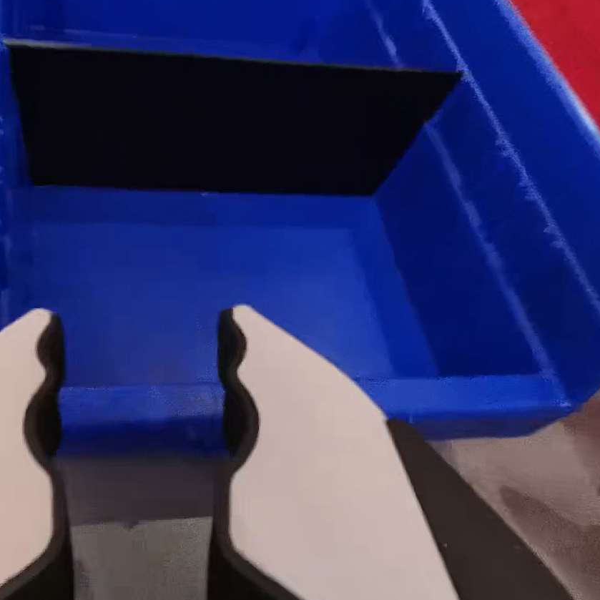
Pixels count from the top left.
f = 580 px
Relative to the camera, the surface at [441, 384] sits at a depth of 8.7 inches.
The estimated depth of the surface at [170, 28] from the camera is 14.3 inches.
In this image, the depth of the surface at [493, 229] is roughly 10.8 inches.
